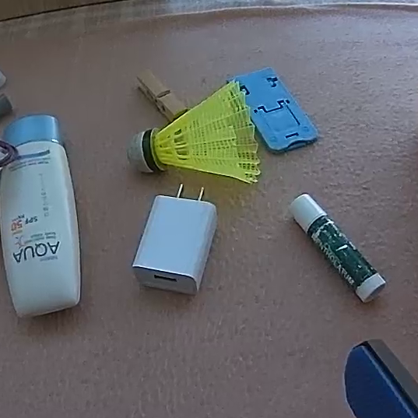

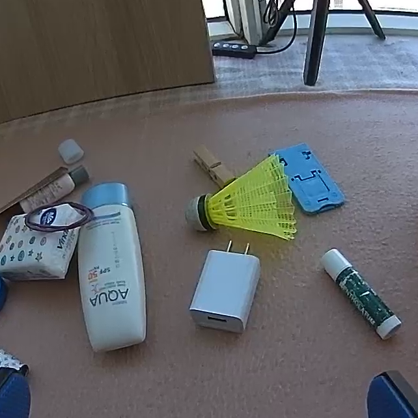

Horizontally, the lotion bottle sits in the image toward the left.
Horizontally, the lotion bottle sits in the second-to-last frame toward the left.
